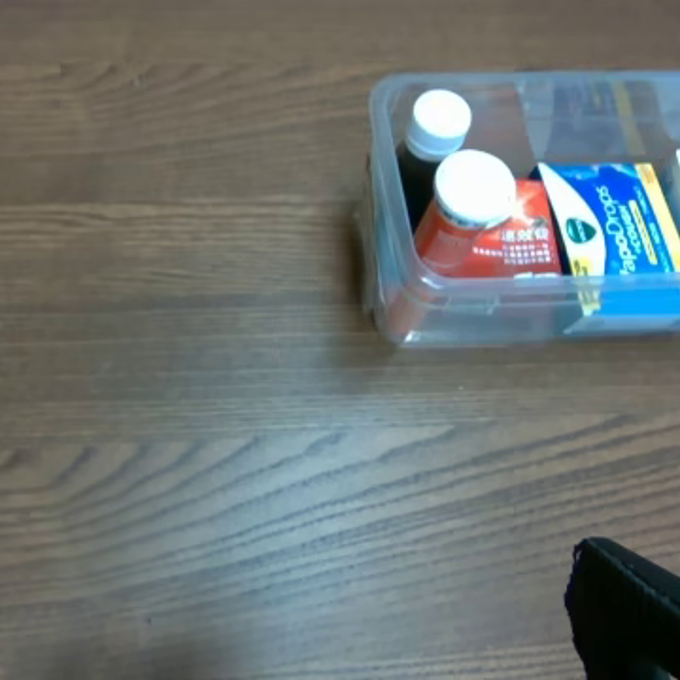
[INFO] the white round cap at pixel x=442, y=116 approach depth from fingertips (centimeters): 24.8
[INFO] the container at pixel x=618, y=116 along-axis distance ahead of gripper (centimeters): 32.3
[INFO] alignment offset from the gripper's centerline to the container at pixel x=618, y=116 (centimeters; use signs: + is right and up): (+20.9, +3.3)
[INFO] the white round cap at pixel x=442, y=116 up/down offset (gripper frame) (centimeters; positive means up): +3.9
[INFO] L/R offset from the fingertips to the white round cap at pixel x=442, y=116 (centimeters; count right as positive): +8.3
